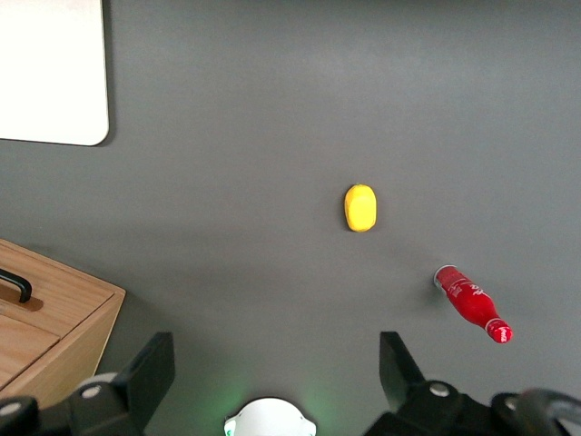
From the camera's viewpoint, is the surface at <122, 54> closer in than the surface at <512, 367>? Yes.
From this vantage point, how far off is the surface at <366, 262>, in millimetres? 635
Judging from the image, how far is the surface at <503, 44> from the surface at <106, 107>, in millimetres? 639
what depth is the surface at <106, 107> at
Use millimetres. 562
Guess how far the surface at <503, 44> is from the lens. Use millimetres. 544
What's the depth of the surface at <290, 280> in this frame, in millimetres? 643
From where this photo was taken, how far away is the surface at <100, 215>, in millimetres? 609
